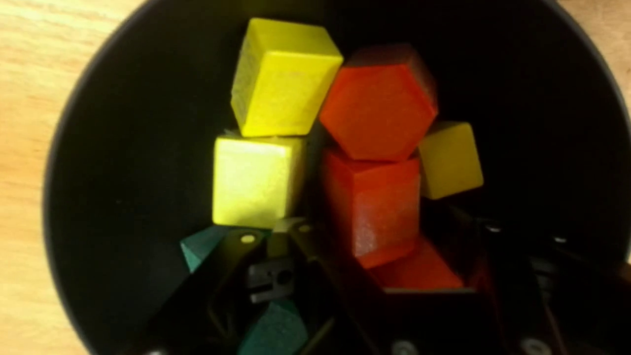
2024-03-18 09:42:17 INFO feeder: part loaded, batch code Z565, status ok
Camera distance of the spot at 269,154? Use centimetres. 13.0 centimeters.
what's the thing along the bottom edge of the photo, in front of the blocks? it looks like a black mechanical gripper with metal screws or pins.
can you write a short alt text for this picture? a robot gripper reaches into a dark round container holding colorful blocks.
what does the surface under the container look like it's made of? light-colored wood
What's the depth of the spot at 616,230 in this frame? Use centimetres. 10.7 centimeters.
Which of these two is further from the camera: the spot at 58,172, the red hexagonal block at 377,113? The red hexagonal block at 377,113.
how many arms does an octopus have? eight
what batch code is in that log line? Z565
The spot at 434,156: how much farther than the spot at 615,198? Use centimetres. 3.5 centimeters.
